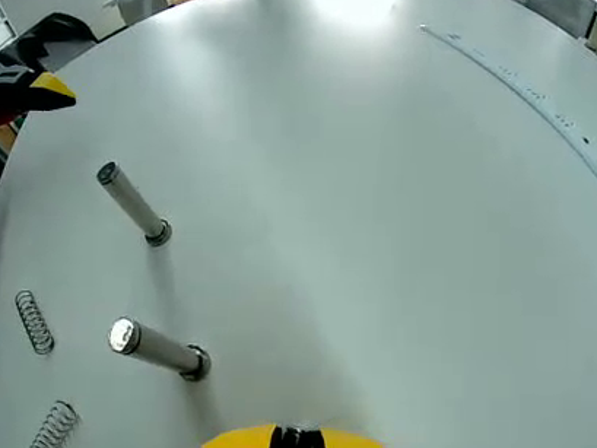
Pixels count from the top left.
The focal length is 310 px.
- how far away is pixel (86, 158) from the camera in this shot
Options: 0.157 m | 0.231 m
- 0.231 m
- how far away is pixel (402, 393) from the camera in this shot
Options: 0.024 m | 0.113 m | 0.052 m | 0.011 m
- 0.113 m
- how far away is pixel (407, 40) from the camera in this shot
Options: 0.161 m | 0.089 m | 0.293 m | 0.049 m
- 0.293 m
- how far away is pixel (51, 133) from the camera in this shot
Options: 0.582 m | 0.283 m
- 0.283 m
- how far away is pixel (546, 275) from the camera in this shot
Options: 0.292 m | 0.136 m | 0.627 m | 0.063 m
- 0.136 m
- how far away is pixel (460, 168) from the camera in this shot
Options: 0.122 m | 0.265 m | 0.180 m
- 0.180 m
